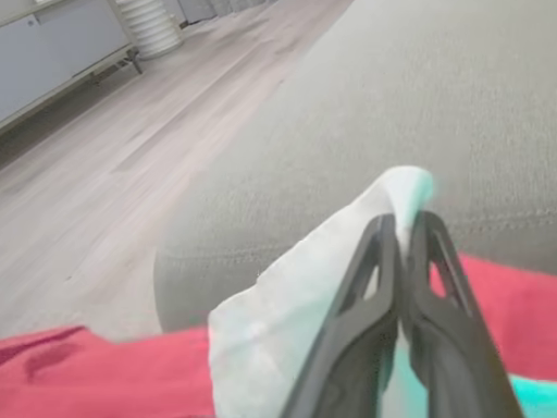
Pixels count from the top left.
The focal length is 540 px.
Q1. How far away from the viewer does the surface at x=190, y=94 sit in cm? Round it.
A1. 240 cm

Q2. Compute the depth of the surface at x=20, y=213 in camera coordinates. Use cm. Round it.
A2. 190 cm

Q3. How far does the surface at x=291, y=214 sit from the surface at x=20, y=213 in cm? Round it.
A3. 165 cm

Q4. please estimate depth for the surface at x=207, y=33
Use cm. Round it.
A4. 360 cm

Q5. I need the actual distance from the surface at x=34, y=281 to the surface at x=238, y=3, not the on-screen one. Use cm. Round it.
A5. 297 cm

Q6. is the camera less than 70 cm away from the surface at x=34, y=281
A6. No

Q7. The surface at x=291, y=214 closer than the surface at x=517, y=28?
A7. Yes

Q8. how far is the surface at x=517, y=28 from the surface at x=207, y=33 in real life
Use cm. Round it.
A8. 326 cm

